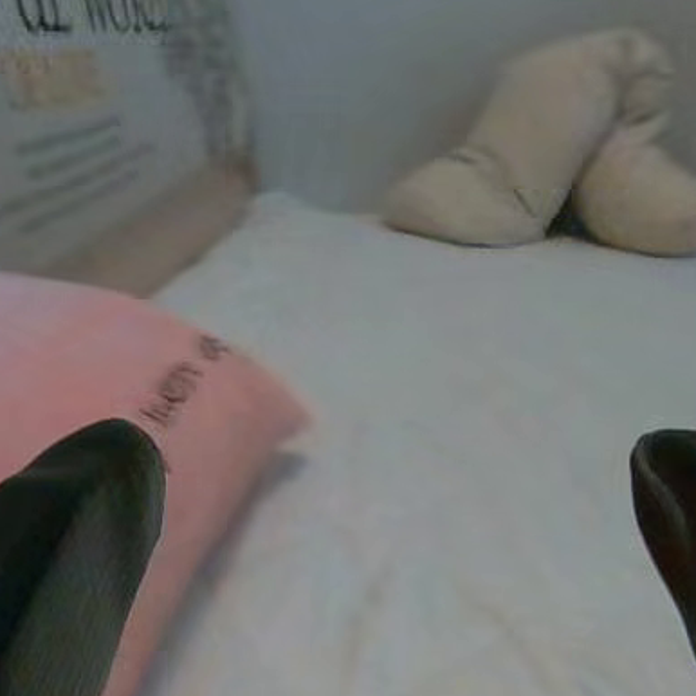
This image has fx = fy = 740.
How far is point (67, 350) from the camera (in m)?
0.319
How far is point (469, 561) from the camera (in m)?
0.392
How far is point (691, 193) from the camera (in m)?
1.001
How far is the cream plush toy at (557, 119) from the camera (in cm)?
100.8
